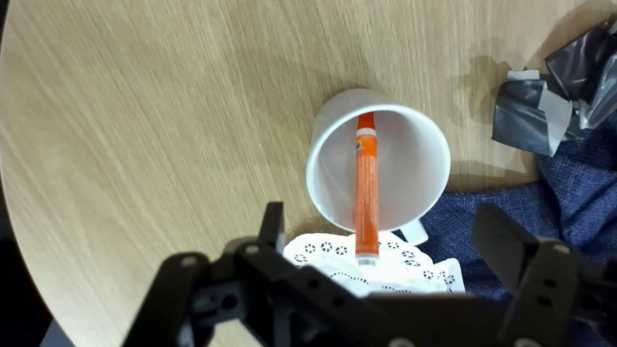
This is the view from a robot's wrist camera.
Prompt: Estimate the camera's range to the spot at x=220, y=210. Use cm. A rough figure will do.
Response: about 34 cm

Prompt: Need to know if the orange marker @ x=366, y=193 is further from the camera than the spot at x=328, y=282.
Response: yep

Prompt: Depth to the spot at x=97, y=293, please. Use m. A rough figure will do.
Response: about 0.37 m

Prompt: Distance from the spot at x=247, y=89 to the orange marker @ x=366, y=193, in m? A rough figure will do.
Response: about 0.13 m

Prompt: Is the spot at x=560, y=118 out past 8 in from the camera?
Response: yep

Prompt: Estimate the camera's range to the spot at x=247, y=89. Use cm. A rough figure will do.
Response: about 29 cm

